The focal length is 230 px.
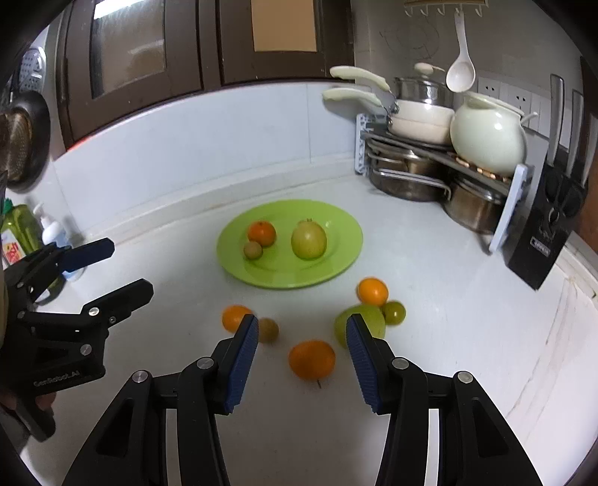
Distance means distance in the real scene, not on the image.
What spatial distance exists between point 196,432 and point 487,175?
43.8cm

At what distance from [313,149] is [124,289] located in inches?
20.03

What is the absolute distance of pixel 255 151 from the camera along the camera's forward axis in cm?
45.9

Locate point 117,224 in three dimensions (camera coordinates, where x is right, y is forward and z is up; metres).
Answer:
(-0.408, 0.382, 0.070)

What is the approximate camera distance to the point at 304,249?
0.995 ft

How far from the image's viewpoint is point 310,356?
0.18 meters

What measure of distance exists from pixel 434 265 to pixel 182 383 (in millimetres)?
343

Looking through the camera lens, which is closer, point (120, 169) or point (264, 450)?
point (264, 450)

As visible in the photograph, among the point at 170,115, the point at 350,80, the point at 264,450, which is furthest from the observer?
the point at 350,80

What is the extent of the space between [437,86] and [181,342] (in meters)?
0.62

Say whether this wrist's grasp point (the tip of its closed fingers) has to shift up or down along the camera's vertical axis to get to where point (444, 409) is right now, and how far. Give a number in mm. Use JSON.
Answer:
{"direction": "down", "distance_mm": 19}

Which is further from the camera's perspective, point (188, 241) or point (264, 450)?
point (188, 241)

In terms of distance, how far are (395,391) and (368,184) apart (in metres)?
0.54

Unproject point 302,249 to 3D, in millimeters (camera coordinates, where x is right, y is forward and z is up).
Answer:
(0, 305, 9)

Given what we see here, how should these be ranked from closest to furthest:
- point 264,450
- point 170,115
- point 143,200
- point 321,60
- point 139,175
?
1. point 264,450
2. point 170,115
3. point 139,175
4. point 143,200
5. point 321,60

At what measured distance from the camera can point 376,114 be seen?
1.574 feet

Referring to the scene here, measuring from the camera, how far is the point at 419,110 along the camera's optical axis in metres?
0.35

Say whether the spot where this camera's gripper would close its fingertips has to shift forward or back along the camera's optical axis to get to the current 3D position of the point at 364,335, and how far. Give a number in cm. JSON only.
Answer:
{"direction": "back", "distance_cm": 3.3}

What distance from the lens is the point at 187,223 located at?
0.43 metres

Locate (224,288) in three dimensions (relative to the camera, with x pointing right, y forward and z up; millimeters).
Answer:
(-104, 292, -43)

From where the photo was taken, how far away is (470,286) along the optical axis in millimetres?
267

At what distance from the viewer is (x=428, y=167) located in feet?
1.31

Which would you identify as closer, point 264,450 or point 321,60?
point 264,450

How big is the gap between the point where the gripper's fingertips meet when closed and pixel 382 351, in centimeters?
5.5

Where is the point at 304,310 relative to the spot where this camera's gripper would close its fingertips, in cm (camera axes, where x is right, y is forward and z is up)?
(0.0, 13.2, -2.6)

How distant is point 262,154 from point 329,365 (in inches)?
17.55

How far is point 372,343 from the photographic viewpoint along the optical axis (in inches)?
3.54
